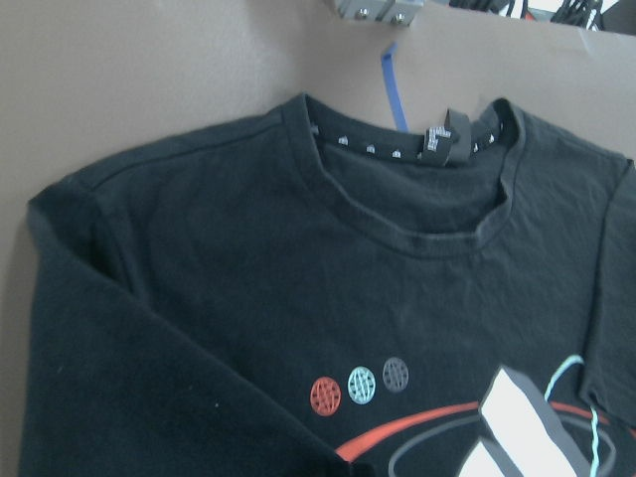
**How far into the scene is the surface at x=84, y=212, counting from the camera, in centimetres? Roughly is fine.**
22

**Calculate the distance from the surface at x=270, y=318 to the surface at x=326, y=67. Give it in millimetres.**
182

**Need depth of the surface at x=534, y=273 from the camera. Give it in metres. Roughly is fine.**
0.34

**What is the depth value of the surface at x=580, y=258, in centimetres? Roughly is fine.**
36

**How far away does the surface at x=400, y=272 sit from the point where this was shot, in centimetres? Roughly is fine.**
29

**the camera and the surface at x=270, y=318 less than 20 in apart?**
yes

